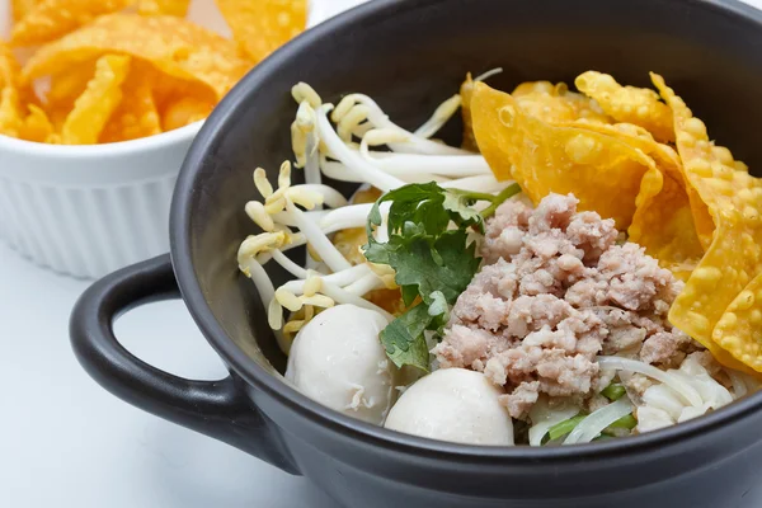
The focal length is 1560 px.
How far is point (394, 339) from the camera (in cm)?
37.2
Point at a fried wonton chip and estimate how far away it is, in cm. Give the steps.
Position in the image: (151, 47)
Endpoints: (42, 47), (250, 62)
Size in the image = sqrt((250 - 42)^2 + (62 - 47)^2) = 209 px
Physical size ≈ 6.4 cm
Distance = focal length * physical size / size in the image = 1560 * 6.4 / 209 = 47.8 cm
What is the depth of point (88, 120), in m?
0.470
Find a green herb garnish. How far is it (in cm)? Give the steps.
Position in the image: (427, 258)
Endpoints: (401, 366), (443, 189)
Size in the image = sqrt((443 - 401)^2 + (366 - 189)^2) = 182 px
Physical size ≈ 4.5 cm
Distance = focal length * physical size / size in the image = 1560 * 4.5 / 182 = 38.6 cm
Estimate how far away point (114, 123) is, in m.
0.487
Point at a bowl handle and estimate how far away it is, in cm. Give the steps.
Position in the image: (155, 382)
Endpoints: (84, 294), (297, 471)
Size in the image = sqrt((297 - 84)^2 + (471 - 294)^2) = 277 px
Physical size ≈ 6.4 cm
Distance = focal length * physical size / size in the image = 1560 * 6.4 / 277 = 36.0 cm
